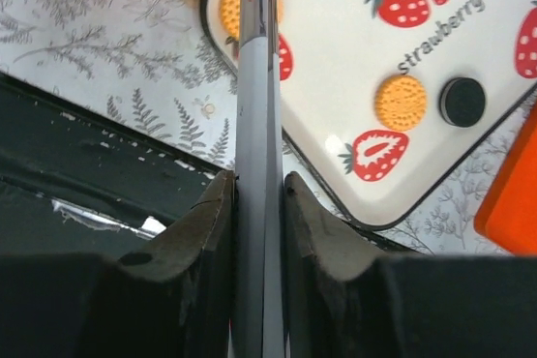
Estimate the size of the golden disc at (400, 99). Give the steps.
Physical span ≈ 4.9 cm
Edges: (400, 74), (400, 131)
Apparent span = 131 - 74 = 57 px
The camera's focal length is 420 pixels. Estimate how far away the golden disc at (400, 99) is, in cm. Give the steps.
Distance = focal length · physical span / apparent span = 420 · 4.9 / 57 = 36.1 cm
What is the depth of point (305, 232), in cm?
9.0
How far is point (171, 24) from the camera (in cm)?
31.3
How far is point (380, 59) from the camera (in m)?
0.364
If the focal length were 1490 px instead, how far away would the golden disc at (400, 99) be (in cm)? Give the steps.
Distance = focal length · physical span / apparent span = 1490 · 4.9 / 57 = 128.1 cm
